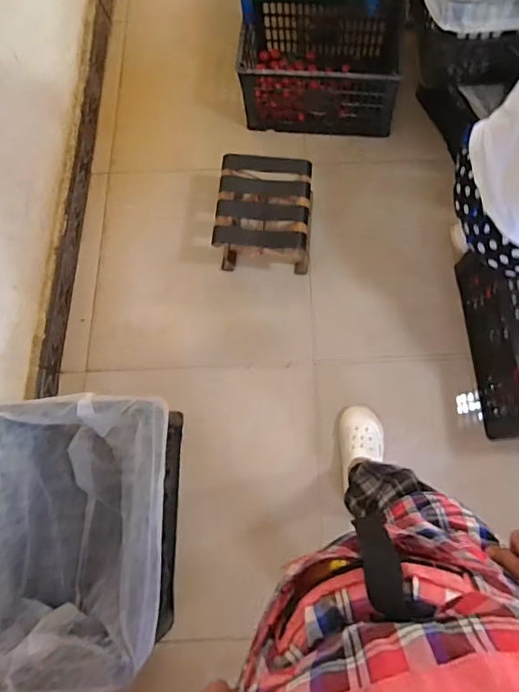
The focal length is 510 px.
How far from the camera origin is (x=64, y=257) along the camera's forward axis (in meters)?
1.33

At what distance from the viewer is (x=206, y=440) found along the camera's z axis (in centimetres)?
132.7

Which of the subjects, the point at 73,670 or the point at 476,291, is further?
the point at 476,291

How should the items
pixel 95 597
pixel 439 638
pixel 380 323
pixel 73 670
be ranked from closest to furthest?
pixel 439 638 → pixel 73 670 → pixel 95 597 → pixel 380 323

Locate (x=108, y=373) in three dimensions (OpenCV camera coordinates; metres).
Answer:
(-0.367, 0.055, 1.317)

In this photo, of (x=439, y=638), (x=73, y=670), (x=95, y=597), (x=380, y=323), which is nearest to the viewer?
(x=439, y=638)

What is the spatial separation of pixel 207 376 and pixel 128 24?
112.2 centimetres

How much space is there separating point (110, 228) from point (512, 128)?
1.02m

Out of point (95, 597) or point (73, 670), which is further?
point (95, 597)

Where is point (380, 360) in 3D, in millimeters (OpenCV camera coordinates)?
(308, 29, 1287)

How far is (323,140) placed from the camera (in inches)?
54.16

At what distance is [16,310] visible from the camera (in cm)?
117.1

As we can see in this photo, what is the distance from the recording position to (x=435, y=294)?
1.27 m

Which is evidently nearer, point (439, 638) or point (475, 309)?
point (439, 638)

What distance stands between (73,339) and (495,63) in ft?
3.99

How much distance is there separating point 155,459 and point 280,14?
117.8cm

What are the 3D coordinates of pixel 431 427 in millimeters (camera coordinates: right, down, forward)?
(419, 188, 1245)

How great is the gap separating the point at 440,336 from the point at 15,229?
3.388 ft

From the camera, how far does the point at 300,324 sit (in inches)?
52.29

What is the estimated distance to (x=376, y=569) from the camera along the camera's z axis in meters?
0.43

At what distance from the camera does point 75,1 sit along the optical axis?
1.33m

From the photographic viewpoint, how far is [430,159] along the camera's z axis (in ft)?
4.44

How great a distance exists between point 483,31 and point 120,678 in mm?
1380
